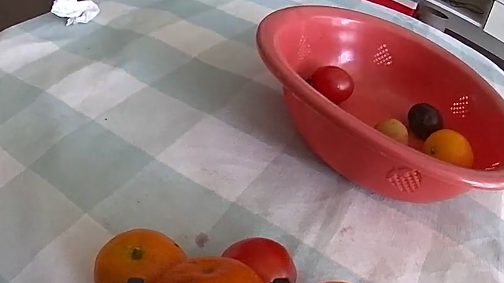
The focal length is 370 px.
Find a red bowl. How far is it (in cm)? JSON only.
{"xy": [396, 69], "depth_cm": 27.4}
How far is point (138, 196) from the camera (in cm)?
19.6
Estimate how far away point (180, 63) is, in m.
0.285
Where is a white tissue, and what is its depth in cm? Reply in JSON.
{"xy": [78, 11], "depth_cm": 31.8}
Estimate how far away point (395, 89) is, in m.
0.276
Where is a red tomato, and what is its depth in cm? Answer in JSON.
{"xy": [264, 256], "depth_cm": 14.6}
